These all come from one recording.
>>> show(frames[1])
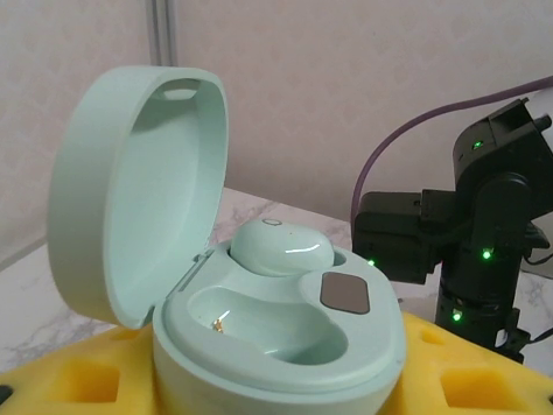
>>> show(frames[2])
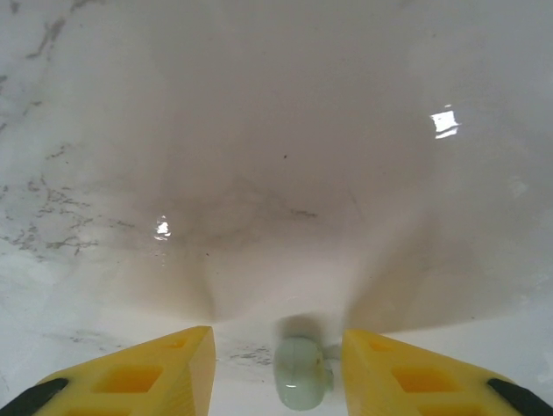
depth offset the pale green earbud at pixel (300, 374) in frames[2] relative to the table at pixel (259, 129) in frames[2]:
3.1 cm
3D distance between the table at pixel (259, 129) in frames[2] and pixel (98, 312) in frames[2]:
7.6 cm
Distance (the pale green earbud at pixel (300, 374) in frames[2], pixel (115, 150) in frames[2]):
7.4 cm
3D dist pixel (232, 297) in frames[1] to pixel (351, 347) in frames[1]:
2.3 cm
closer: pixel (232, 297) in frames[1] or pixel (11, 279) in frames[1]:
pixel (232, 297) in frames[1]
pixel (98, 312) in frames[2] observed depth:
10.0 cm
